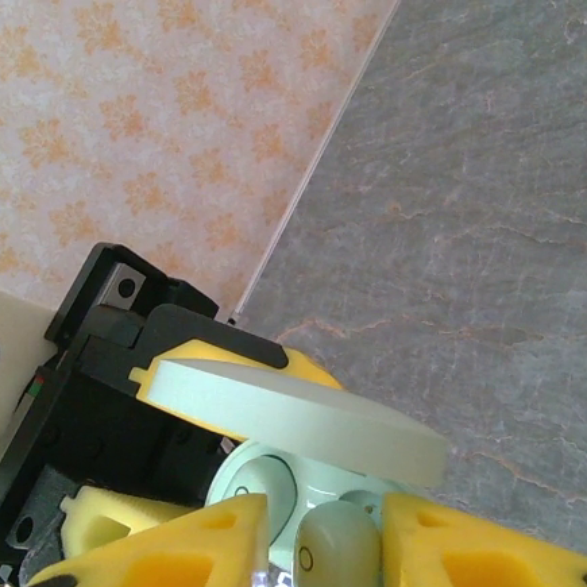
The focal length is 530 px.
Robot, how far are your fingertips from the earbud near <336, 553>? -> About 1.0 cm.
